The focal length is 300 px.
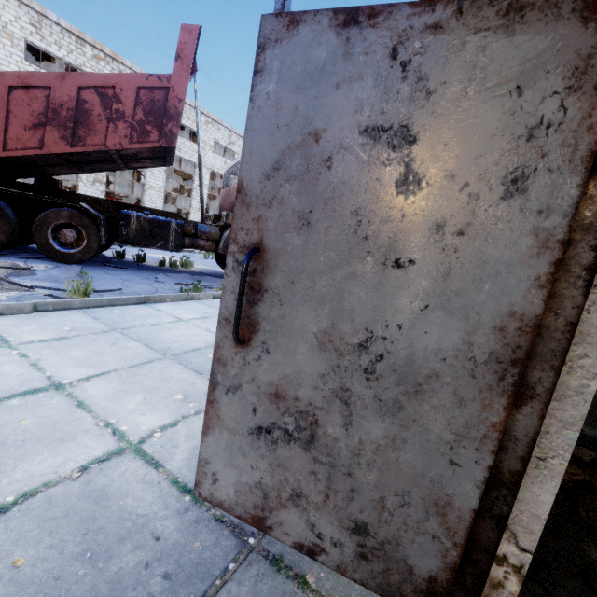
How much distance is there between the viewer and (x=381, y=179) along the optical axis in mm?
1063

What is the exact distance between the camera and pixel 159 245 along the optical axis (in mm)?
7422

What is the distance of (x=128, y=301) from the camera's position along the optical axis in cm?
480

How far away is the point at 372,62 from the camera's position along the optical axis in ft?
3.40

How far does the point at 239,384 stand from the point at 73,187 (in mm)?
64935

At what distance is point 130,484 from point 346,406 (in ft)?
4.36

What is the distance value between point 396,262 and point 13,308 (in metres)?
4.53

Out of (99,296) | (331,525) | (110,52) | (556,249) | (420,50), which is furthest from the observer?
(110,52)

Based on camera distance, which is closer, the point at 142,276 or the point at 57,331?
the point at 57,331

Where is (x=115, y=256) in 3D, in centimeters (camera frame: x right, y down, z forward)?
(-610, -141, 994)

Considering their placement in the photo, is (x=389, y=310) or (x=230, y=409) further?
(x=230, y=409)

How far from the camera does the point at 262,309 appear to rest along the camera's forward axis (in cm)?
128

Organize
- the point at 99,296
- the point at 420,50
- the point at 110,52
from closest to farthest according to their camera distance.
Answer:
1. the point at 420,50
2. the point at 99,296
3. the point at 110,52

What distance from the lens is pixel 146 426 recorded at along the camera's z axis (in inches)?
82.9

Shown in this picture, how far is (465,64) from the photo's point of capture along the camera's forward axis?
0.94 meters

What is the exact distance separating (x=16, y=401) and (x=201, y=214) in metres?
7.74

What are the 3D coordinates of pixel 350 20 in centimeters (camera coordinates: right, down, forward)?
(18, -98, 105)

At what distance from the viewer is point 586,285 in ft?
3.00

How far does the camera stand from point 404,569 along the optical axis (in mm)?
1175

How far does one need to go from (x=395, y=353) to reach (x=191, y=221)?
330 inches

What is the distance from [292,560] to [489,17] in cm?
222

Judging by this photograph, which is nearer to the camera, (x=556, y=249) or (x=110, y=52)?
(x=556, y=249)

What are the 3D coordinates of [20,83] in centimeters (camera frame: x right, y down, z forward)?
(-541, -420, 582)
